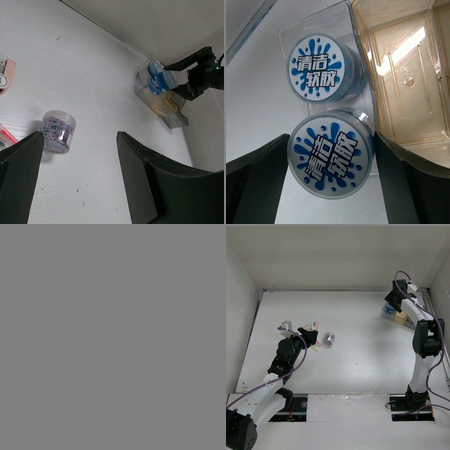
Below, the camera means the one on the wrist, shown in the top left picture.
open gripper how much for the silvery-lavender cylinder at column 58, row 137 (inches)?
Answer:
2.1 inches
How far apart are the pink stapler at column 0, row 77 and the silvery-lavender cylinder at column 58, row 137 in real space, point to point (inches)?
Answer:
5.0 inches
